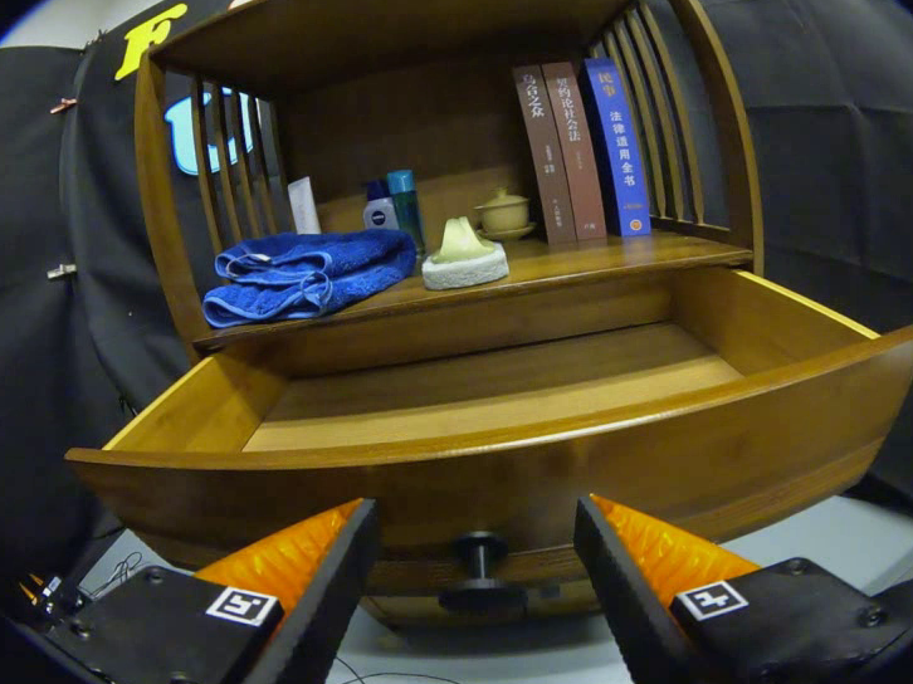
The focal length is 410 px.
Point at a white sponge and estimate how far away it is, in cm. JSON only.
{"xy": [475, 270], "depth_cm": 32.5}
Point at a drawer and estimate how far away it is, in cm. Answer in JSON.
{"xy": [711, 402], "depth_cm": 12.8}
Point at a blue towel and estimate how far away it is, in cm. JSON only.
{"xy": [302, 273], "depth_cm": 34.4}
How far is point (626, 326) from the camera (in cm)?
46.4
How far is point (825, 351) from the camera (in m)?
0.209
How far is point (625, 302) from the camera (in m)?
0.447
